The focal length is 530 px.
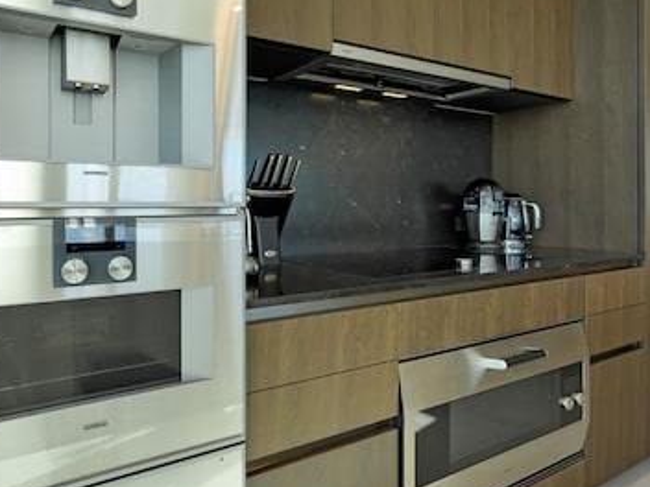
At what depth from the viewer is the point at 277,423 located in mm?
1177

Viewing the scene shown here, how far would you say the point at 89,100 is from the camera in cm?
88

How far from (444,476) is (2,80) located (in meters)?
1.46

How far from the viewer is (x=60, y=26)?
2.66 ft

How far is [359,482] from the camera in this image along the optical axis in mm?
1345

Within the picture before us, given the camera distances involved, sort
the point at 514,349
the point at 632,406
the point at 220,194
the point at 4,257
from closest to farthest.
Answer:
the point at 4,257
the point at 220,194
the point at 514,349
the point at 632,406

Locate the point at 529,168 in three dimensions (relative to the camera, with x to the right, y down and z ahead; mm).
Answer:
(933, -363, 2669)

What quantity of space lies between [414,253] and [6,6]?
176 cm

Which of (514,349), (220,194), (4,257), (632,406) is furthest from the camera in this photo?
(632,406)

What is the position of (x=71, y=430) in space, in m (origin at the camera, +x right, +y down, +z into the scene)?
(-0.42, 0.31, 0.84)

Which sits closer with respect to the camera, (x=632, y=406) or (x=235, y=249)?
(x=235, y=249)

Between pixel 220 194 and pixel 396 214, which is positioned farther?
pixel 396 214

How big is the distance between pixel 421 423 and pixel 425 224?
1.13 metres

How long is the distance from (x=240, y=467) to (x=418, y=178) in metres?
1.65

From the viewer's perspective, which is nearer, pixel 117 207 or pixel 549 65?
pixel 117 207

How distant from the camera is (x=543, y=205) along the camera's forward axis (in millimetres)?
2641

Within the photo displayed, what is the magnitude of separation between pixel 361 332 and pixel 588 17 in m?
1.92

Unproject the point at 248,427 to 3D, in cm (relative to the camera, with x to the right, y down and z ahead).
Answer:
(-17, 38, 113)

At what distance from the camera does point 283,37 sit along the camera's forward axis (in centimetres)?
145

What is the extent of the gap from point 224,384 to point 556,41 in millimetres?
2130

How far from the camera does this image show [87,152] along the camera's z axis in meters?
0.89

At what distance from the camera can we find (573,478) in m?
2.05

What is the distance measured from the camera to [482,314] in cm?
166
